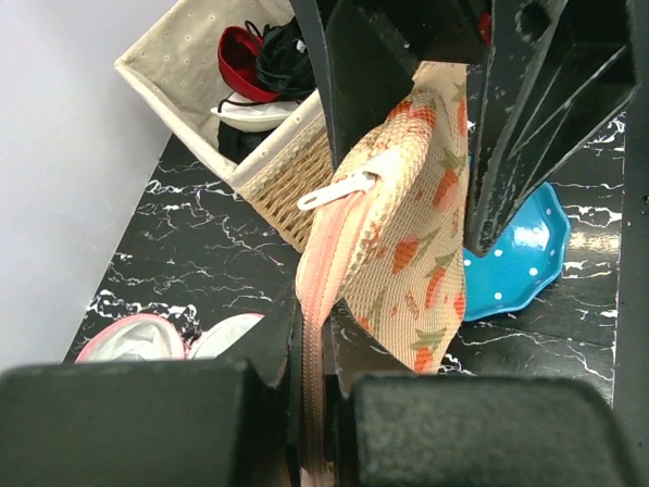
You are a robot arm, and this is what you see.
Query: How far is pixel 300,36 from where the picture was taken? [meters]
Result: 0.577m
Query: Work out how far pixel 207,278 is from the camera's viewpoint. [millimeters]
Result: 603mm
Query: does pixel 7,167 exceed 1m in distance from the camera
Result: No
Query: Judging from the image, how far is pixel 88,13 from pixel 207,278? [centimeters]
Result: 42.9cm
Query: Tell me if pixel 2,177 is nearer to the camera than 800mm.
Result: Yes
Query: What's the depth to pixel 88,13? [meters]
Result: 0.616m
